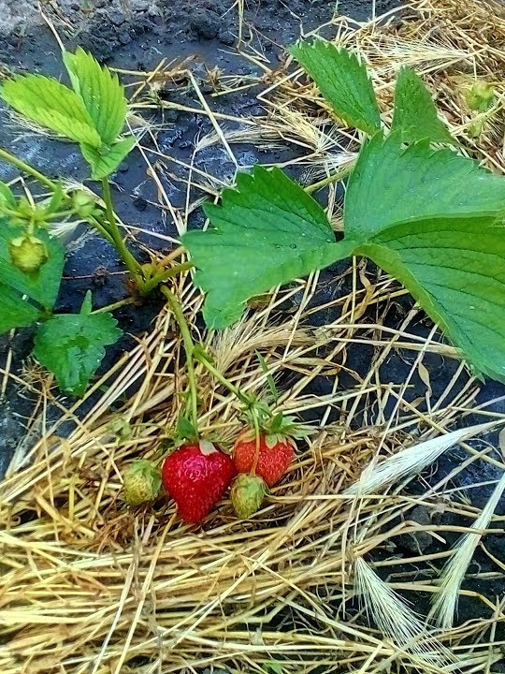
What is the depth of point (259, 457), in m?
0.38
